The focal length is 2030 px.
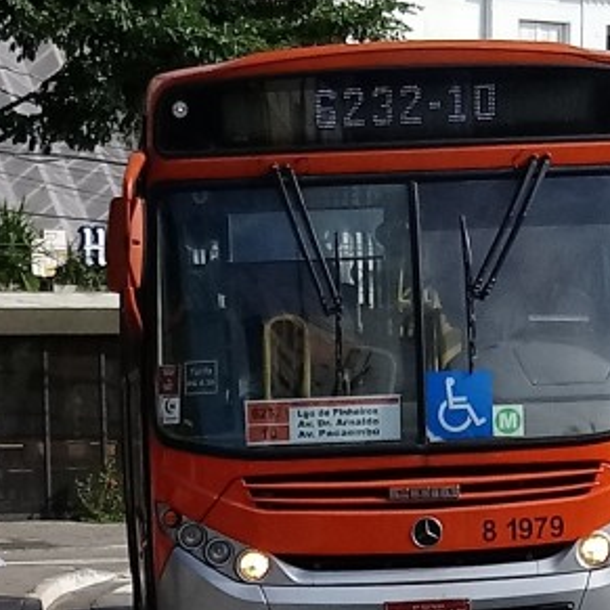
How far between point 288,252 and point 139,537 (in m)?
2.96

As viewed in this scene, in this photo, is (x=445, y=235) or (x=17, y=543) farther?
(x=17, y=543)

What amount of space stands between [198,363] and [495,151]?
5.80ft

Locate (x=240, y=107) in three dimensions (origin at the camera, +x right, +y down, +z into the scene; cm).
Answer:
(-32, -96, 995)

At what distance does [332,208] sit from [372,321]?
591 mm

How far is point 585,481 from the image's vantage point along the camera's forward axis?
955cm

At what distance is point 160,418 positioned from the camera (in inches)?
385

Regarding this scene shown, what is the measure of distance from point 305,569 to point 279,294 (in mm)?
1301

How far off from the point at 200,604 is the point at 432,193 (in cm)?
225

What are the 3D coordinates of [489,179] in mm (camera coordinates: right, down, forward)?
(894, -611, 9800)

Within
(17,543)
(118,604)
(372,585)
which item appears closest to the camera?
(372,585)

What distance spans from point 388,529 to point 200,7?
12.6m

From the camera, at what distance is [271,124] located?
9.92m

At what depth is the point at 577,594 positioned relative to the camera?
31.1ft

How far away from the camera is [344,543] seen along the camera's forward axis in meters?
9.42

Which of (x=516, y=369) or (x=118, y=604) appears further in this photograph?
(x=118, y=604)

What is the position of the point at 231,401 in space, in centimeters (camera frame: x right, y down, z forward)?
(-34, 46, 961)

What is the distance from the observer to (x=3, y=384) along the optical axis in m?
27.6

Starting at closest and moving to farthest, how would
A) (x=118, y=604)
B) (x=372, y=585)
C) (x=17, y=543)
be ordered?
(x=372, y=585) → (x=118, y=604) → (x=17, y=543)

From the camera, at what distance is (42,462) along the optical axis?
91.1 ft

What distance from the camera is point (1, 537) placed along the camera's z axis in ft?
84.3

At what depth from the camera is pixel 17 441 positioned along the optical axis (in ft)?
91.0

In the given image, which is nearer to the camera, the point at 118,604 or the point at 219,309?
the point at 219,309
